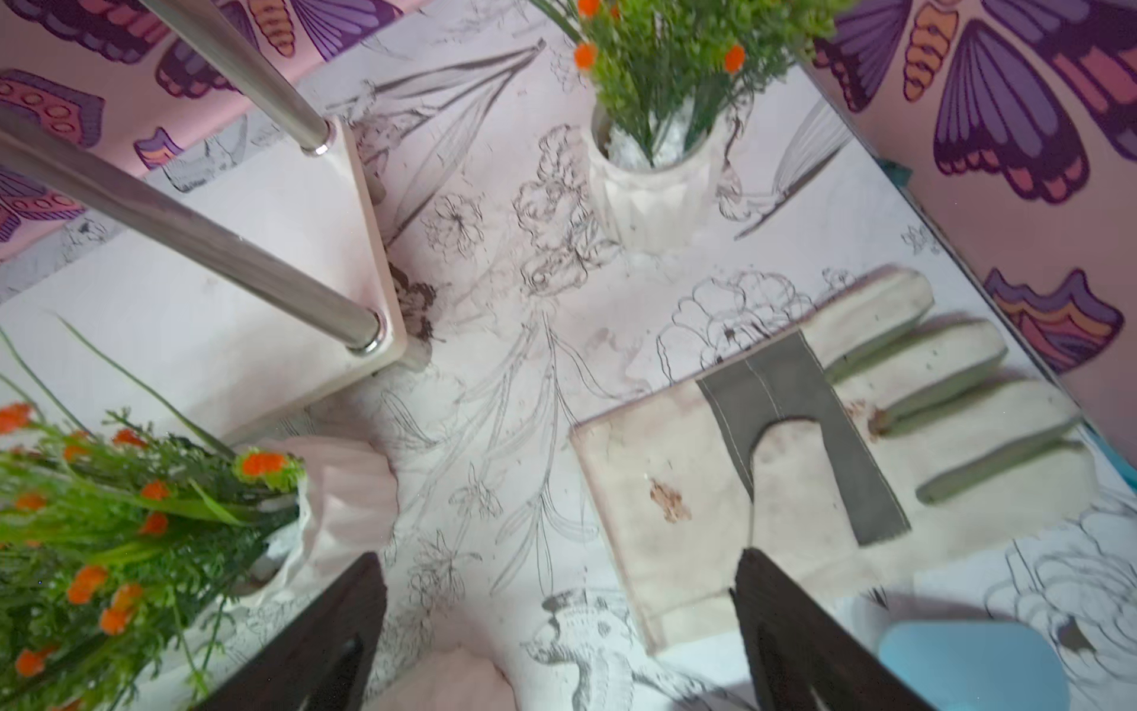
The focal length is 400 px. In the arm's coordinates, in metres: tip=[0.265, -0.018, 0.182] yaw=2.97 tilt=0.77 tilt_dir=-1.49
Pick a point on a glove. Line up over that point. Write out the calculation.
Glove: pixel (799, 432)
Spot straight below the gripper: (621, 510)
Error right in the picture ≈ 0.107 m
Error up in the picture ≈ 0.044 m
Picture right, in the arm's axes = (cos(yaw), sin(yaw)) = (cos(2.97), sin(2.97)) = (-0.985, 0.171)
Picture up, in the arm's axes = (-sin(yaw), cos(yaw)) = (-0.171, -0.985)
Move = error right × picture right + error up × picture up = 0.107 × (-0.985, 0.171) + 0.044 × (-0.171, -0.985) = (-0.113, -0.025) m
New position = tip + move = (0.265, -0.018) + (-0.113, -0.025) = (0.152, -0.043) m
Distance to move = √((-0.113)² + (-0.025)²) = 0.116 m
Lined up before the move (within 0.02 m)? 0.116 ≥ 0.02, so no
